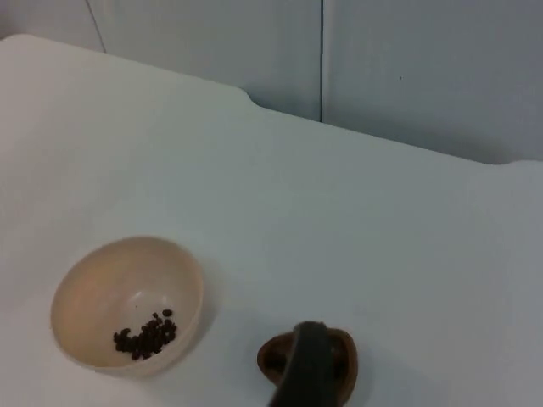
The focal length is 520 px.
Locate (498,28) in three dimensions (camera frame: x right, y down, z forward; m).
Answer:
(0.244, -0.203, 0.558)

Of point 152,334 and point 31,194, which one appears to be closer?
point 152,334

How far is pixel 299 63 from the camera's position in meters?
0.72

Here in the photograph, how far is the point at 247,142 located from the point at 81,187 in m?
0.23

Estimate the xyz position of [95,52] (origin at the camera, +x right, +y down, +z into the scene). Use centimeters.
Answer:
(-30.3, -28.7, 90.6)

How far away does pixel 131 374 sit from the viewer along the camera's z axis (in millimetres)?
466

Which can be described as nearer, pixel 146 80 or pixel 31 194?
pixel 31 194

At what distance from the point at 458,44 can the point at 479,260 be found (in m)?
0.25

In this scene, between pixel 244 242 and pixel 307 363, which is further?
pixel 244 242

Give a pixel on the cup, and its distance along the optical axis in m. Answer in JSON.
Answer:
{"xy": [307, 360], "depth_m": 0.098}

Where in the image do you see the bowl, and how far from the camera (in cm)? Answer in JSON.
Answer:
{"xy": [128, 306], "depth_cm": 56.0}

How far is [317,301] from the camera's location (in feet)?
1.82

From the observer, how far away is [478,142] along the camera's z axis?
687mm

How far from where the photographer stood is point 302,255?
595 mm

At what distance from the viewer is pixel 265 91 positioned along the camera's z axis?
0.79 meters

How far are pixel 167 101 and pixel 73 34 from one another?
0.24m

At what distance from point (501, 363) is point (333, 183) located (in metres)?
0.29

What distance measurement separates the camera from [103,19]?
836 millimetres

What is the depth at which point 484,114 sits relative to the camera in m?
0.65
